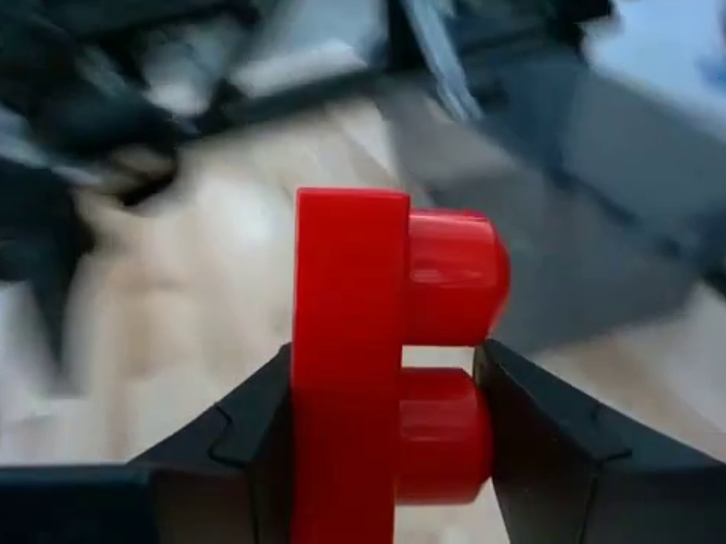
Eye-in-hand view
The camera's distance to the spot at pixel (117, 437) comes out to 10 inches.
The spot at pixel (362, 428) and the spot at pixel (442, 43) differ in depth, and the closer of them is the spot at pixel (362, 428).
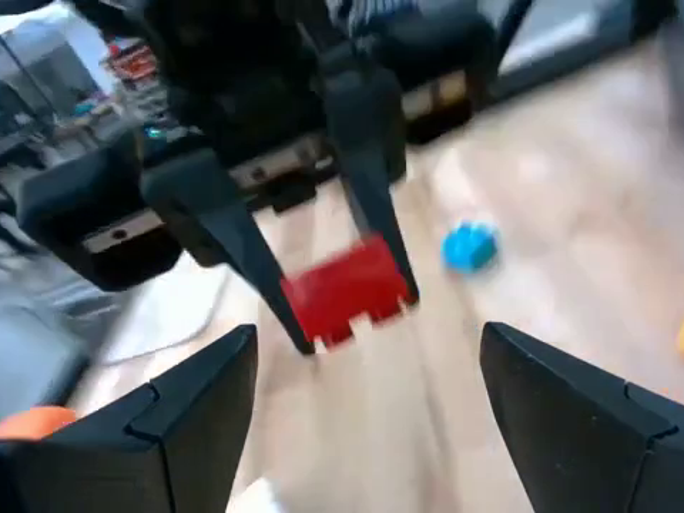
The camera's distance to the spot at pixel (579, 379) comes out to 3 inches.
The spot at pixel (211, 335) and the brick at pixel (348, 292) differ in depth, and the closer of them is the brick at pixel (348, 292).
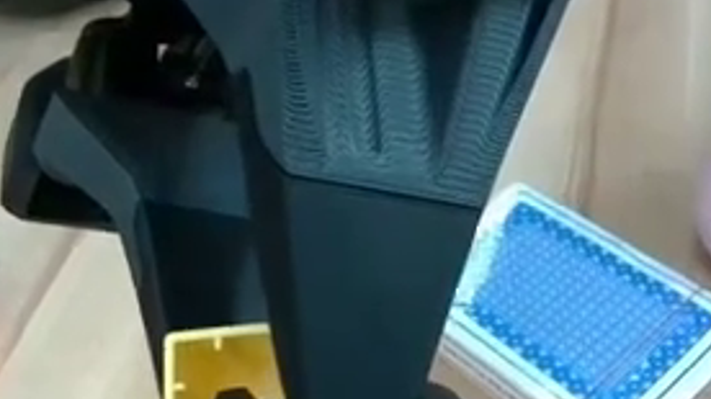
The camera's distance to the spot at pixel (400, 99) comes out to 4 inches.
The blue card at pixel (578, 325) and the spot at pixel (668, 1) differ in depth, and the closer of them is the blue card at pixel (578, 325).
